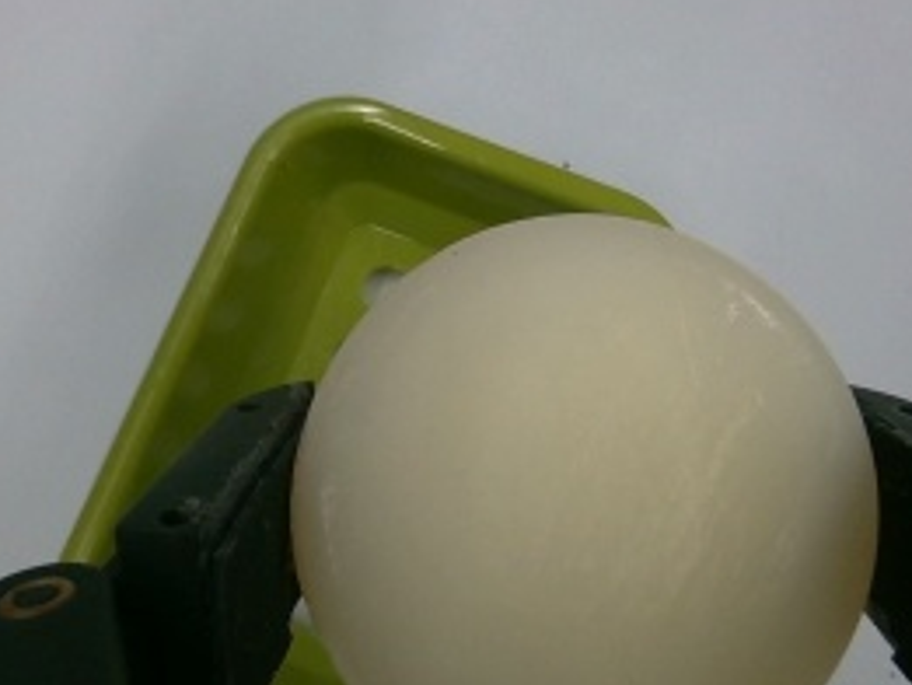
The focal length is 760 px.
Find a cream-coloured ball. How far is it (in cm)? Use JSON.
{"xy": [581, 484], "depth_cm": 7.6}
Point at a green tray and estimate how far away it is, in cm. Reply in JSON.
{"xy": [365, 183], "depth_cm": 17.3}
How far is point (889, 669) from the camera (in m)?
0.17
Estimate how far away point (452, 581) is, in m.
0.08
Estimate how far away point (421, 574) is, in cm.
7.7
